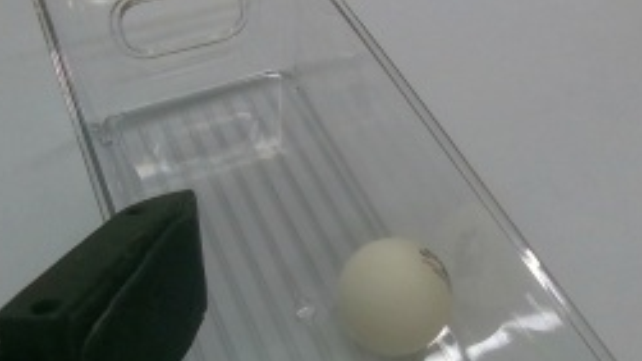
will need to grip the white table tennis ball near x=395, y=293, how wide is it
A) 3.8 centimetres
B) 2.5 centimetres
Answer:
A
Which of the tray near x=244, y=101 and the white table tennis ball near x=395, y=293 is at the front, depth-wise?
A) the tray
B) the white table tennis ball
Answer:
B
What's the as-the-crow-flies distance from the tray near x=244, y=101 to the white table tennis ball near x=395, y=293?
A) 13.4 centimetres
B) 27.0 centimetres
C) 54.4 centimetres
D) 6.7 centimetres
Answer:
A
